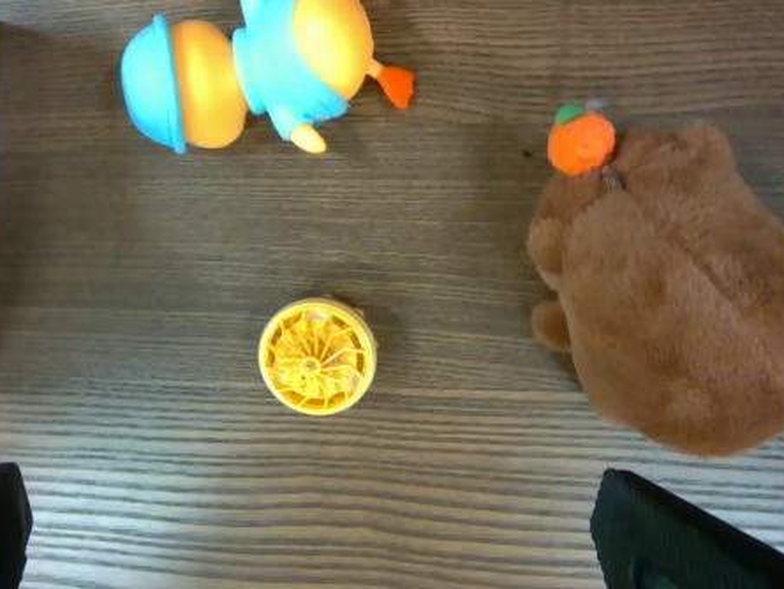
For my lab report, what is the width of the yellow disc located at (318, 341)? Use centimetres. No need to be exact. -> 5 centimetres
i need the depth for the yellow disc located at (318, 341)
Use centimetres. No need to be exact. -> 25 centimetres
